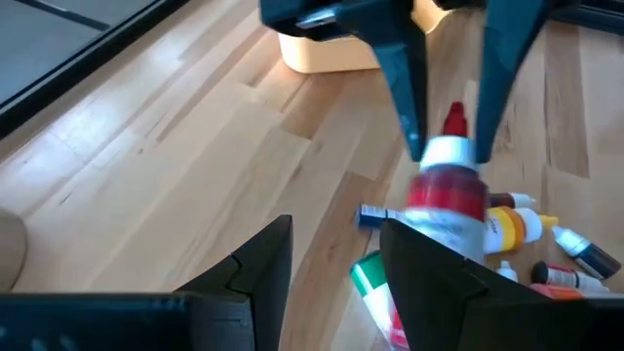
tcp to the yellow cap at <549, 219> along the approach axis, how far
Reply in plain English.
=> Approx. 5.8 inches.
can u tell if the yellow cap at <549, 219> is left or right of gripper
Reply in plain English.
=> Confirmed: right.
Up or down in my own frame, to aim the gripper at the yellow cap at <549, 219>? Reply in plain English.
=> It's down.
